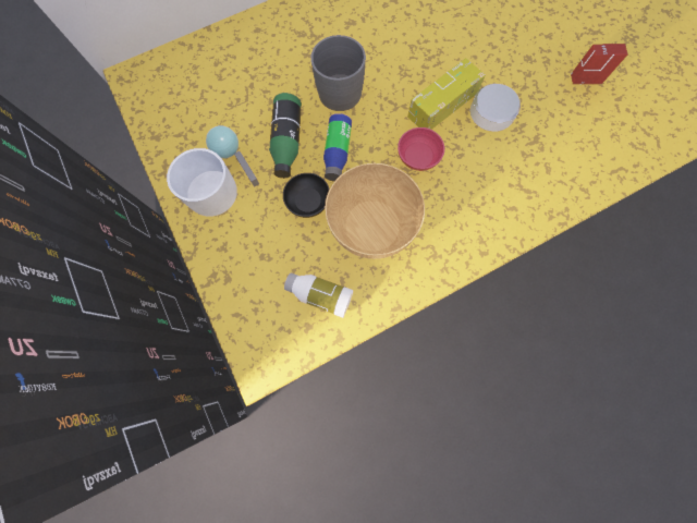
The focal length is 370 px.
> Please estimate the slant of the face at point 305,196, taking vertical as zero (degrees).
about 90 degrees
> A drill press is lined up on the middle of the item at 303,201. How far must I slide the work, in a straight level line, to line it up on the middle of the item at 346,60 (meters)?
about 0.238 metres
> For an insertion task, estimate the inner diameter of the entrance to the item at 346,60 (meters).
about 0.089 metres
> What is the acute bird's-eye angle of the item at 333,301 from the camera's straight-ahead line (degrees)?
about 66 degrees
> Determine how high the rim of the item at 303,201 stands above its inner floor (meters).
about 0.024 metres
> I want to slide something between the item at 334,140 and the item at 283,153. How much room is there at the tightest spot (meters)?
about 0.046 metres
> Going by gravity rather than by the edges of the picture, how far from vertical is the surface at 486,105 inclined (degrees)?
about 89 degrees
